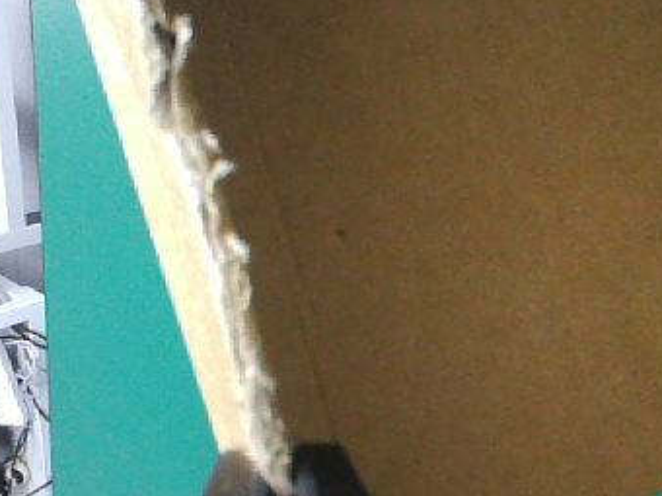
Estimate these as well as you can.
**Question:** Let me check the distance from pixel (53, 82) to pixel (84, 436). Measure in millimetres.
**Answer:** 223 mm

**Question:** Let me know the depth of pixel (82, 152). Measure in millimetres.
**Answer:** 505 mm

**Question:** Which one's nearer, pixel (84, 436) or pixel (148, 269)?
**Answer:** Pixel (148, 269)

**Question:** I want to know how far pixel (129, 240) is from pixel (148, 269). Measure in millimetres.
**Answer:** 20 mm

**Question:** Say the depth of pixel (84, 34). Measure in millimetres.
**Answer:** 471 mm

